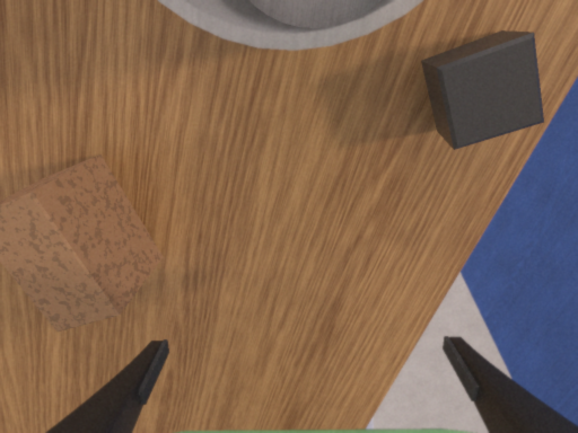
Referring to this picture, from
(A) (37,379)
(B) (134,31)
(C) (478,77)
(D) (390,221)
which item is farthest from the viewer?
(A) (37,379)

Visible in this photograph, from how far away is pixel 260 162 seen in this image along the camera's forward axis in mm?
186

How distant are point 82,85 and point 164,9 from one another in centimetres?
5.3

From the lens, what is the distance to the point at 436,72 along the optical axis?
135 mm

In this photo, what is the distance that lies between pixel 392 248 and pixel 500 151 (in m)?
0.07

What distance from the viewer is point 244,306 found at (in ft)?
0.74

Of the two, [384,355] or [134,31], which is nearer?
[134,31]

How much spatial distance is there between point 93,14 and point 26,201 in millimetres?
83

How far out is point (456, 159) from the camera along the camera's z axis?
0.572 feet

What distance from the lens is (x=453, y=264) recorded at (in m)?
0.20

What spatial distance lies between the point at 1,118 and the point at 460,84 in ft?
0.68

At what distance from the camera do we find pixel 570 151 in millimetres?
644

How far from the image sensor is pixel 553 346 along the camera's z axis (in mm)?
556

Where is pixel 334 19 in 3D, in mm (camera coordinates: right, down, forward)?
(18, -77, 152)

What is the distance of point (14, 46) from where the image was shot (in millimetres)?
175

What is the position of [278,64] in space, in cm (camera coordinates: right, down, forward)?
(-0.5, -6.5, 16.5)

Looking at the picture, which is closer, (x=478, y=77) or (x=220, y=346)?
(x=478, y=77)

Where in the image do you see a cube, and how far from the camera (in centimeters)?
(484,88), 13.2 centimeters
